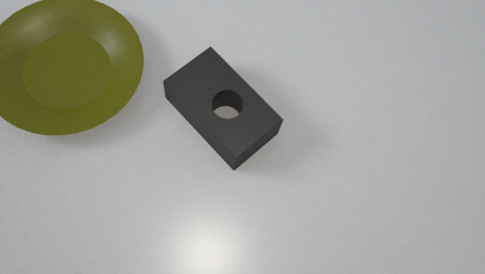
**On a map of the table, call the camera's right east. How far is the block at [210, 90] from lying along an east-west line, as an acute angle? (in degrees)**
47°

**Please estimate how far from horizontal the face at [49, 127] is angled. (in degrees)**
25°

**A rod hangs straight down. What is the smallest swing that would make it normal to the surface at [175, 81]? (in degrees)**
0°

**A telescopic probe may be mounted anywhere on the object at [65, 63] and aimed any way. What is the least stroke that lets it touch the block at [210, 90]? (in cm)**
2 centimeters

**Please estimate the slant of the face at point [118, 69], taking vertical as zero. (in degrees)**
61°

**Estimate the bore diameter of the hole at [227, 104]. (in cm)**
3 centimeters

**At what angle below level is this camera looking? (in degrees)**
68°

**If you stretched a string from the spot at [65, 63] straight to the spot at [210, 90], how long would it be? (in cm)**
14 centimeters

